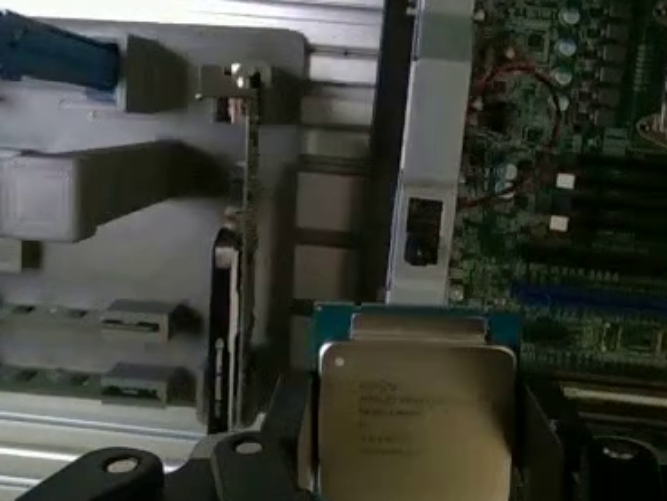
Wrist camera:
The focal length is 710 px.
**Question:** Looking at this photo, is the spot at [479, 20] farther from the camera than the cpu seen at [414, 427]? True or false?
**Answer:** true

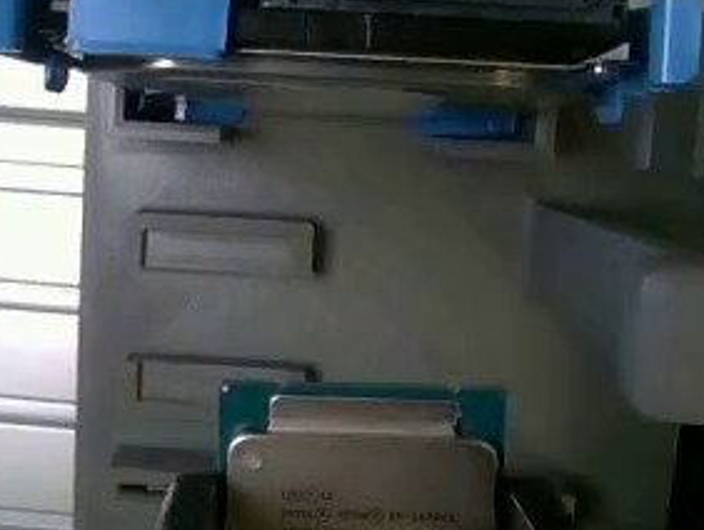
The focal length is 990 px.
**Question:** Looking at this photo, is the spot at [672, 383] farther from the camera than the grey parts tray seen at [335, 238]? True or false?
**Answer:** false

